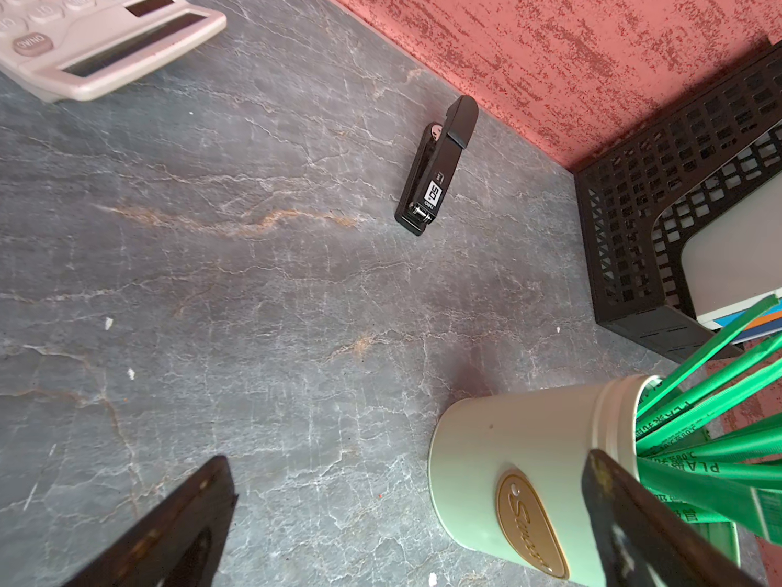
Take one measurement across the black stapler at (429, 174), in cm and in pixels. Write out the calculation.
Real span ~ 14.7 cm
Opposite edges: (407, 228), (463, 96)
Apparent span = sqrt((463 - 407)**2 + (228 - 96)**2) = 143 px
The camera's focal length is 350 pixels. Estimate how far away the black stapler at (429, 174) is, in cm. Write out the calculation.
Depth = focal length * real span / apparent span = 350 * 14.7 / 143 = 36.0 cm
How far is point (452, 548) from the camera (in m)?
0.266
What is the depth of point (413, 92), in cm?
42.2
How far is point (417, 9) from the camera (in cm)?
42.9
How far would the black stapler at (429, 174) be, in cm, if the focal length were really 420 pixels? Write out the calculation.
Depth = focal length * real span / apparent span = 420 * 14.7 / 143 = 43.2 cm
